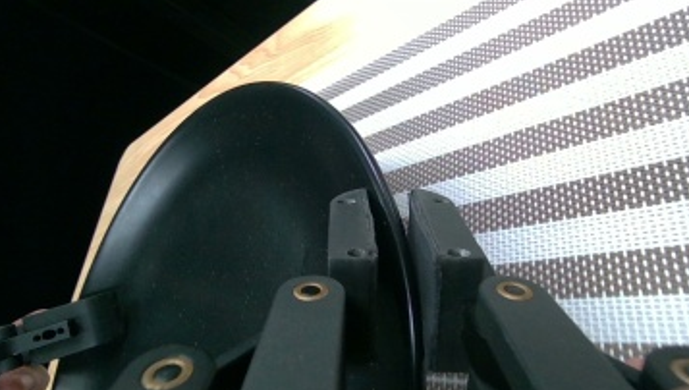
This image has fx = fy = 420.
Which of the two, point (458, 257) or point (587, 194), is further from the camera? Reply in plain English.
Of the pair point (458, 257) and point (587, 194), the one farther out is point (587, 194).
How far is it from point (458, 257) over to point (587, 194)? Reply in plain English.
The 3D distance between point (458, 257) and point (587, 194) comes to 65 mm.
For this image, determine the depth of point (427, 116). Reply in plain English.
The camera is separated from point (427, 116) by 172 mm.
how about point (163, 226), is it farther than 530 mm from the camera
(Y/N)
N.
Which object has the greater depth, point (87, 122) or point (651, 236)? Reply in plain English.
Seen from the camera, of point (87, 122) and point (651, 236) the further one is point (87, 122).
